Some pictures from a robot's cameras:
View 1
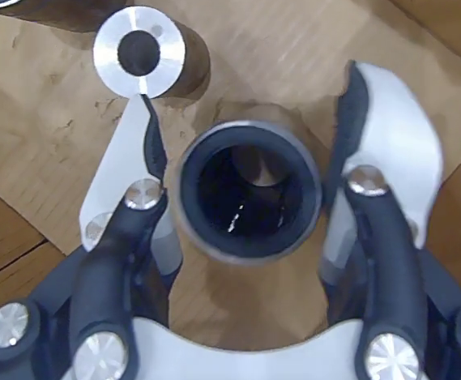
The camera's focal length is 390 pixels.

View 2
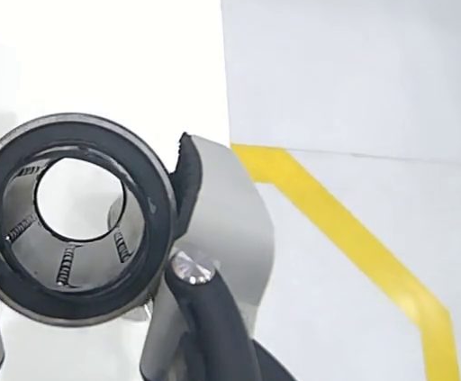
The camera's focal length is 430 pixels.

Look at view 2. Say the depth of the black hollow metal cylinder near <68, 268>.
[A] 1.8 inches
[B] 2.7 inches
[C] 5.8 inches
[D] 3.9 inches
D
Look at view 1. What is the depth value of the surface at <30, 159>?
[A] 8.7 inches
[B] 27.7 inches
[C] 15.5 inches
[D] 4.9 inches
A
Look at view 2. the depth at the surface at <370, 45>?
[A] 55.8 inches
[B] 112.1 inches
A
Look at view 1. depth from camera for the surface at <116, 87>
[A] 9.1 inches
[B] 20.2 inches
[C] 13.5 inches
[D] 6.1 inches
D
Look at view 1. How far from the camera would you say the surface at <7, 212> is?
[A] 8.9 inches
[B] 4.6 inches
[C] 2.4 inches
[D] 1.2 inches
A
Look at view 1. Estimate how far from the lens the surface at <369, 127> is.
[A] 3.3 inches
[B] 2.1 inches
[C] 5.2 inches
A
